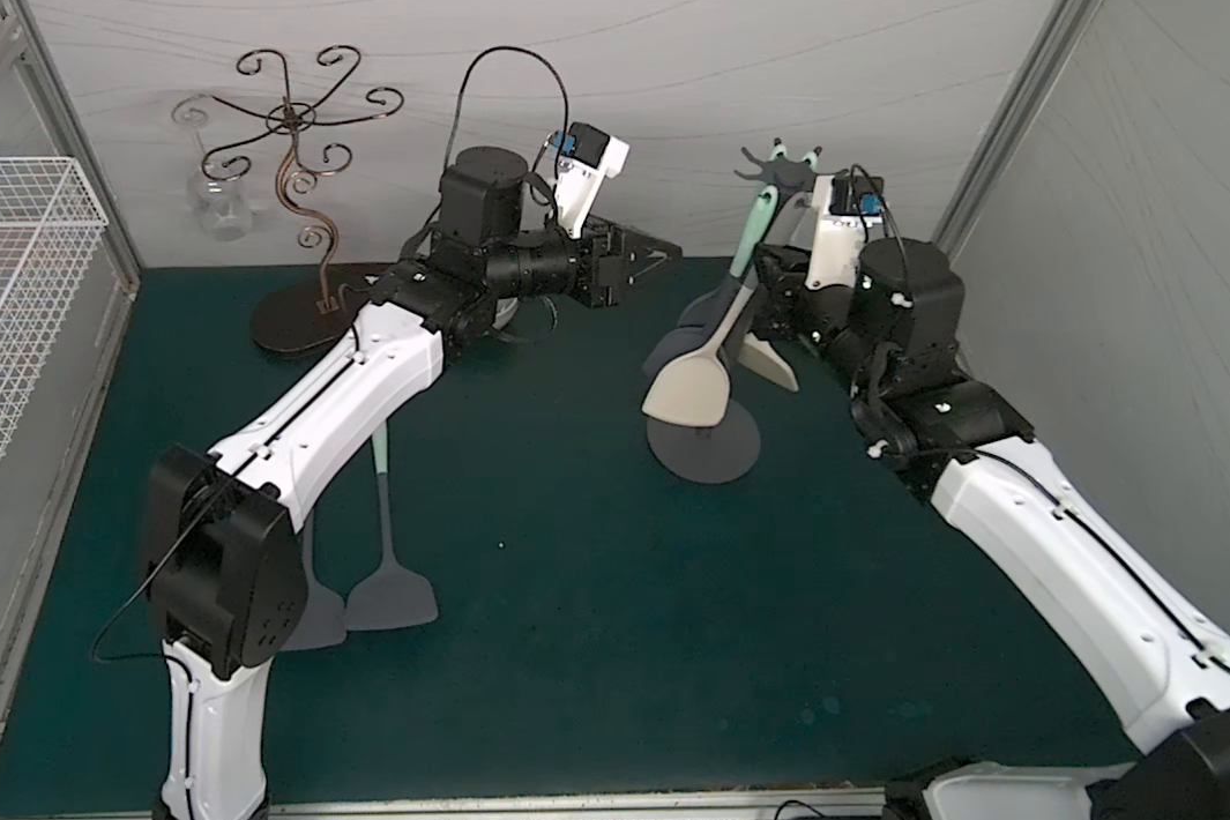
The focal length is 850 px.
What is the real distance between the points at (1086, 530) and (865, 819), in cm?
42.9
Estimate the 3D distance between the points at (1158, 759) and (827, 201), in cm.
41.1
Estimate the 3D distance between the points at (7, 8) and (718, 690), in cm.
105.2
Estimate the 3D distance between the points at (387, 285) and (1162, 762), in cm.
53.0
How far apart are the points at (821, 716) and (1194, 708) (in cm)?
46.9
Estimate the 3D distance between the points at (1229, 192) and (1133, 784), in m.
0.61
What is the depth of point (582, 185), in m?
0.71
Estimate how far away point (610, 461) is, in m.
1.03
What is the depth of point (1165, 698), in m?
0.42
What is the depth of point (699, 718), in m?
0.84
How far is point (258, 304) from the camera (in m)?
1.15
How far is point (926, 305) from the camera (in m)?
0.55
